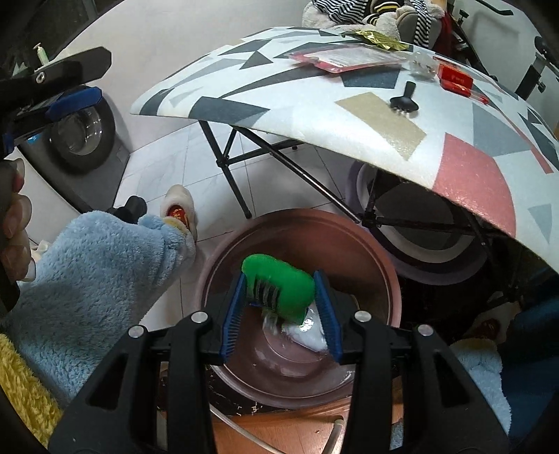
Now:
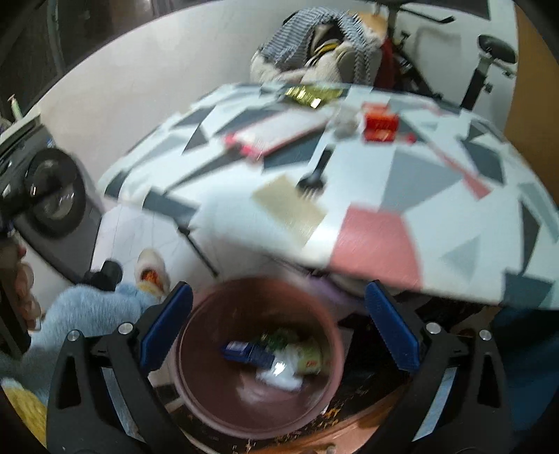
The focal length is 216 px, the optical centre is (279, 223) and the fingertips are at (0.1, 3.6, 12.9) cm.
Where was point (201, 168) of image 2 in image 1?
[267, 79]
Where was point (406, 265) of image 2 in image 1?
[503, 206]
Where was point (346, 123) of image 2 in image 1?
[425, 66]
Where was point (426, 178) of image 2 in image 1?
[504, 136]
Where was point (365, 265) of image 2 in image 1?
[470, 194]
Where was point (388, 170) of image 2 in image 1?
[471, 117]
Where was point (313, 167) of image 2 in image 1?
[399, 93]
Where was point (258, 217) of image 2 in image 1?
[349, 121]
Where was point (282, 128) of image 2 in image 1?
[358, 56]
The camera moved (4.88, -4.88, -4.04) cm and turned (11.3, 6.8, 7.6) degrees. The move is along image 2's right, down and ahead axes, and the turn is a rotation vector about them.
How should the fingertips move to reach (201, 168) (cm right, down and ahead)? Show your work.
In image 1: (267, 79)
Lens distortion: too large to triangulate
Depth by eye ≈ 29.3 cm
Right of the camera ≈ -11.4 cm
Down from the camera ≈ -8.1 cm
Offset = (right, down, depth) − fingertips = (-11.4, -8.1, 29.3) − (0.1, 3.6, 12.9) = (-11.5, -11.7, 16.4) cm
Is that point where the fingertips would close? no
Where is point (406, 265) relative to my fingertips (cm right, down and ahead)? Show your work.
In image 1: (503, 206)
Lens distortion: too large to triangulate
Depth by eye ≈ 15.6 cm
Right of the camera ≈ 10.6 cm
Down from the camera ≈ 3.5 cm
Offset = (right, down, depth) − fingertips = (10.6, 3.5, 15.6) − (0.1, 3.6, 12.9) = (10.5, -0.1, 2.7) cm
Is that point where the fingertips would close? no
